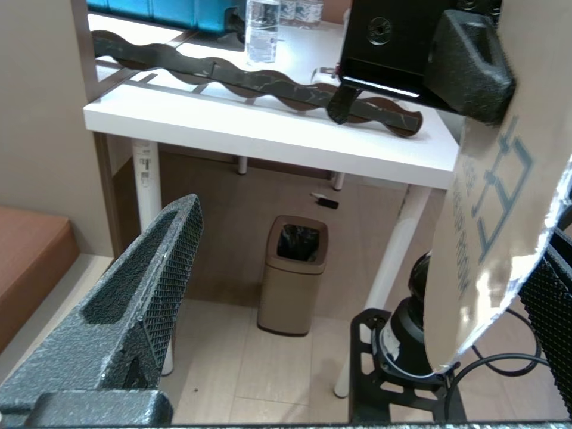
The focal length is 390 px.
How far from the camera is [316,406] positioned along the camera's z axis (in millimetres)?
989

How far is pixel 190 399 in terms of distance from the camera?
94.8 centimetres

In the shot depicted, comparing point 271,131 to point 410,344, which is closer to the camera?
point 410,344

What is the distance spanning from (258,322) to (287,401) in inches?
9.84

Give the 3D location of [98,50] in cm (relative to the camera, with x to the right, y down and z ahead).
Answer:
(-29.9, -26.2, 64.3)

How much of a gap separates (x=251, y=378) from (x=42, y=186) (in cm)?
67.4

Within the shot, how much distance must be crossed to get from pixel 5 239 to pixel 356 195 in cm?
148.1

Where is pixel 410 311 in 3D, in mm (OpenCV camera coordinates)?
(153, 120, 465)

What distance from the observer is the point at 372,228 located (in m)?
1.67

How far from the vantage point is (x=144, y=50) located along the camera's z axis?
64.0 cm

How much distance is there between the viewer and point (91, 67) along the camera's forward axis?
56.8cm

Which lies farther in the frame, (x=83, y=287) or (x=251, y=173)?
(x=251, y=173)

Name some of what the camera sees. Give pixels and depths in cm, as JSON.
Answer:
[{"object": "tan waste bin", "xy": [292, 274], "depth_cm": 101.4}, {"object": "white table", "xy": [266, 125], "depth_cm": 60.1}]

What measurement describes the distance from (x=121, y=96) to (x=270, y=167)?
1306 millimetres

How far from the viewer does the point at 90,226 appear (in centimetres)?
69.6

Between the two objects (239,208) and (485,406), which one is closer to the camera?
(485,406)

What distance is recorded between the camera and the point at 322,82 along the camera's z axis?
660 mm

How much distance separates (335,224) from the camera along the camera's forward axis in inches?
64.72
